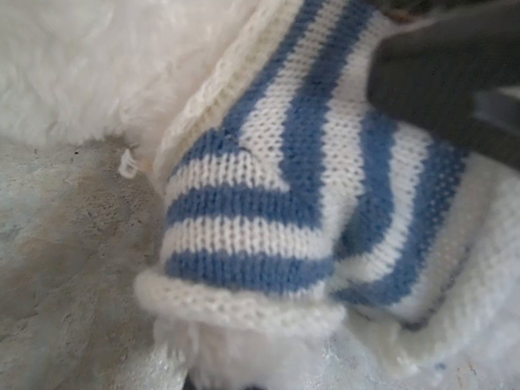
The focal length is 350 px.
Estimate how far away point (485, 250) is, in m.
0.075
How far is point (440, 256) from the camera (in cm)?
8.2
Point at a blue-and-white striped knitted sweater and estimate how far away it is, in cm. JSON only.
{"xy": [328, 210], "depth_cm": 8.1}
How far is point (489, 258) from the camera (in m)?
0.075
